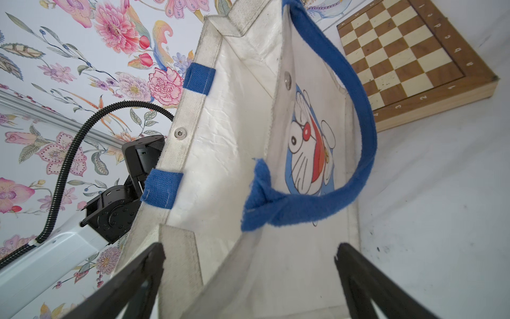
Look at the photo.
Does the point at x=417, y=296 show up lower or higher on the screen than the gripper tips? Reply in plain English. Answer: In the shot, the point at x=417, y=296 appears lower than the gripper tips.
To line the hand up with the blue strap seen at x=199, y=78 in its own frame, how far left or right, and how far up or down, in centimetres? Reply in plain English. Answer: Go 7.1 cm left and 6.4 cm up.
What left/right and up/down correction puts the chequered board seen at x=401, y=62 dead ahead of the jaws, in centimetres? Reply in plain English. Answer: Translate 22.0 cm right and 8.2 cm up.
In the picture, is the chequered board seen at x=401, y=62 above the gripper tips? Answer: Yes.
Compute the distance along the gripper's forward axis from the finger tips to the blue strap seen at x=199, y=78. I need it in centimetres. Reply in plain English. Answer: Around 20.0 cm forward.
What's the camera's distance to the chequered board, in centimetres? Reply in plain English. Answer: Depth: 26.0 cm.
